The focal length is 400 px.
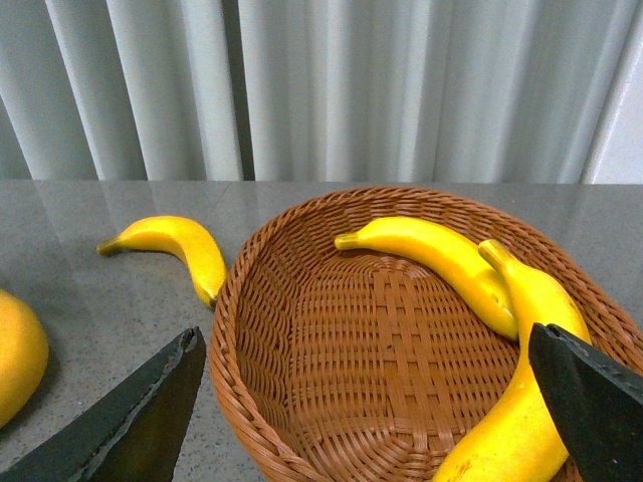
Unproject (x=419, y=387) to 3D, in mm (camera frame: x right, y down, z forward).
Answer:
(65, 94, 266)

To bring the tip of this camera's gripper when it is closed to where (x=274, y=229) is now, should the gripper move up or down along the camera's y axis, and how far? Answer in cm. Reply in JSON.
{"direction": "up", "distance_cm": 3.7}

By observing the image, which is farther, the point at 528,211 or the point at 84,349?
the point at 528,211

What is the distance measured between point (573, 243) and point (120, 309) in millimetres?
484

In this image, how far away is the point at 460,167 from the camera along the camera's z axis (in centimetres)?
64.5

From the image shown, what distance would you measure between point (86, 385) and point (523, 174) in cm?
65.2

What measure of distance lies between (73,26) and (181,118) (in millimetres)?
175

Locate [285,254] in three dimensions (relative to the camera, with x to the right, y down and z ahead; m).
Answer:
(-0.032, 0.008, 0.358)

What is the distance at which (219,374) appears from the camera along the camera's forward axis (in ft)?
0.68

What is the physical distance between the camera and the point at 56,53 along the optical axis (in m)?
0.56

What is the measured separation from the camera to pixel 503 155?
24.26 inches

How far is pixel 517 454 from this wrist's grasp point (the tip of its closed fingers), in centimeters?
13.4

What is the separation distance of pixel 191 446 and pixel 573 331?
0.24 meters

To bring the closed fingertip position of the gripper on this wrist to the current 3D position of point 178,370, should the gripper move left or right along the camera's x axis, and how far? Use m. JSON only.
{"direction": "left", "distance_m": 0.038}

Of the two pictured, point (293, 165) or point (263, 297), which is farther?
point (293, 165)

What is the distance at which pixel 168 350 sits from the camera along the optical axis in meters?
0.09

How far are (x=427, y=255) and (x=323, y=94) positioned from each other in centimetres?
33.2

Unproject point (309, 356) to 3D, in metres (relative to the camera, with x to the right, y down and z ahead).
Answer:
(-0.009, 0.080, 0.287)

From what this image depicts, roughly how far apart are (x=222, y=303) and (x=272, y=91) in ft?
1.36

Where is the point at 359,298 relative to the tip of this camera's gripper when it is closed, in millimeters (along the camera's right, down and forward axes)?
(24, 23, 247)

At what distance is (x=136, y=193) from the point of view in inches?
23.21

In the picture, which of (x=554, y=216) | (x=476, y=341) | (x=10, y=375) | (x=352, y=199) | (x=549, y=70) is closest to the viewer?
(x=10, y=375)

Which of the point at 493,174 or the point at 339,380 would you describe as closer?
the point at 339,380

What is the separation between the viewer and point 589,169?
0.62 m

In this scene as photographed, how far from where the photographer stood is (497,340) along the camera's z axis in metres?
0.30

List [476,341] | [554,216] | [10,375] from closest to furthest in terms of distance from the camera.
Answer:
[10,375]
[476,341]
[554,216]

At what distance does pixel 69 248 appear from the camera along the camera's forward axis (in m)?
0.45
